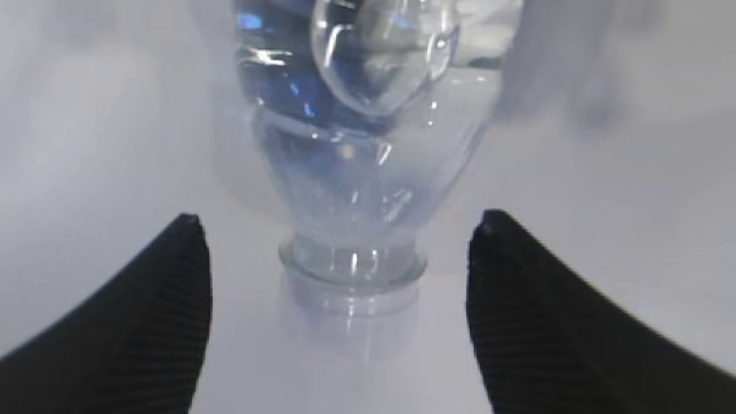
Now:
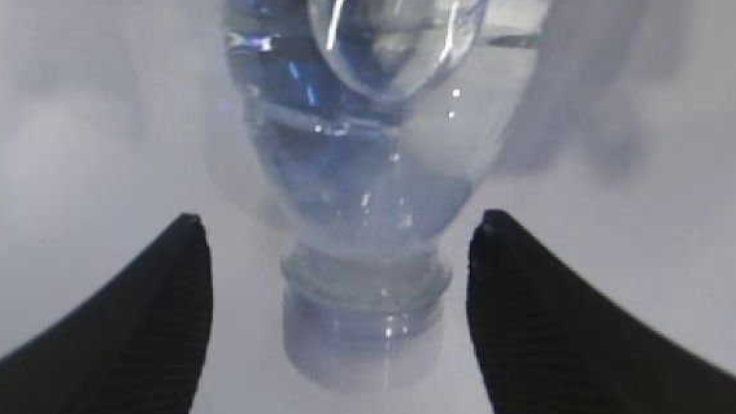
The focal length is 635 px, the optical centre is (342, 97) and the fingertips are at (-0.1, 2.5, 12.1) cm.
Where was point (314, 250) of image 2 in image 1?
[308, 240]
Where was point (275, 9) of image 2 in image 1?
[280, 30]
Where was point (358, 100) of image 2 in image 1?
[350, 113]
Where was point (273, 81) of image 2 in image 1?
[276, 95]
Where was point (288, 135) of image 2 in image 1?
[289, 140]
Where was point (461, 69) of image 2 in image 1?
[438, 86]
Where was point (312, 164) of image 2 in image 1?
[308, 165]
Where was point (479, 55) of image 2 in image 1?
[454, 74]
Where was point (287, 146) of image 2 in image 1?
[287, 149]
